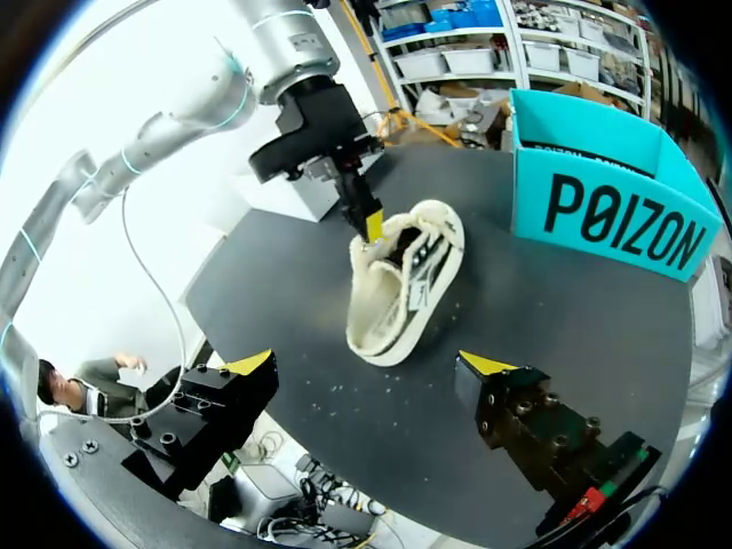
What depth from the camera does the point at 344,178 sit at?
0.233 metres

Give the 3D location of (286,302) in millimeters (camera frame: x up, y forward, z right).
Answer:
(-56, 424, -149)

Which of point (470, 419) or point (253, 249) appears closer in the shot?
point (470, 419)

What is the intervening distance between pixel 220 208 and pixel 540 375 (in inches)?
69.14

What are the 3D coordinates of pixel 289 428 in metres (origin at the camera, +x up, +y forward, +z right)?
(-0.225, 0.281, -0.112)

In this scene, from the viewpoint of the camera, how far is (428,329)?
0.299m

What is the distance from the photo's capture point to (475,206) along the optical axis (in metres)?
0.387

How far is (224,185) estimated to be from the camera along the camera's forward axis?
1357 mm

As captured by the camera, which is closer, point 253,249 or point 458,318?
point 458,318

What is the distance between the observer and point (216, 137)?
3.872ft

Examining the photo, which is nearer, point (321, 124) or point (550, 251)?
point (321, 124)

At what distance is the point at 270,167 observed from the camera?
180mm

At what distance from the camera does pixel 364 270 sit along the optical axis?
296mm

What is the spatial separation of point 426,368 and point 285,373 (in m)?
0.214

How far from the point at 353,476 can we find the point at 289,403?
0.144 meters

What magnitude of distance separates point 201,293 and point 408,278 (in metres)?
0.624

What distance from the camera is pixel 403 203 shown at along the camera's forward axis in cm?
46.2

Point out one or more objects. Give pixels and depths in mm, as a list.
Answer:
- shoe (400,281): 281 mm
